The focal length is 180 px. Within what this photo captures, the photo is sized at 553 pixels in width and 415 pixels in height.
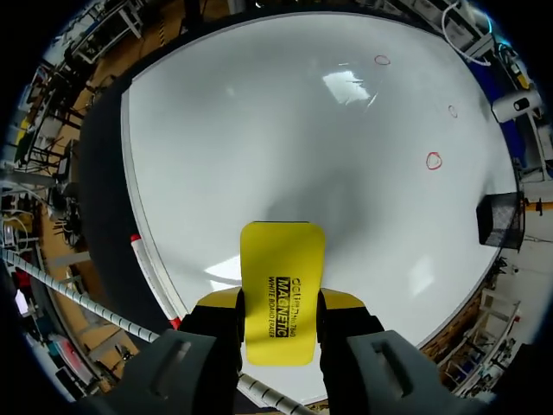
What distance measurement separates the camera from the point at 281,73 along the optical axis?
16.4 centimetres

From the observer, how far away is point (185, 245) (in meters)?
0.160

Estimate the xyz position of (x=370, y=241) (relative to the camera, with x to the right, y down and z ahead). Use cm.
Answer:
(8.8, 3.0, 16.4)

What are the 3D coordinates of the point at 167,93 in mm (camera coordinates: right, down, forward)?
(-144, -150, 161)

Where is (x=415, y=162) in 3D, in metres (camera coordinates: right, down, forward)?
(0.157, -0.058, 0.165)

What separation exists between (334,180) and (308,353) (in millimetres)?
145

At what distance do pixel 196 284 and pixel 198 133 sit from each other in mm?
153

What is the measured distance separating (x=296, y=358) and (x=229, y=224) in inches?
4.90

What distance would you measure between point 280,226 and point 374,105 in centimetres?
18.3

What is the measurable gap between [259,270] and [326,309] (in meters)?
0.040

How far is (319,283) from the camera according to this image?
0.094 meters

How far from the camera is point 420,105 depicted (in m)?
0.166

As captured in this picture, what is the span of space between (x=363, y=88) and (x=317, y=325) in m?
0.238

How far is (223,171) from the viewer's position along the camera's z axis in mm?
162

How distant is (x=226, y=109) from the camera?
6.40 inches

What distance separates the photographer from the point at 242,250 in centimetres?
9.4

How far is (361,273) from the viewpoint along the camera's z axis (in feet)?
0.536

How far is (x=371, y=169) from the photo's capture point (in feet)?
0.538
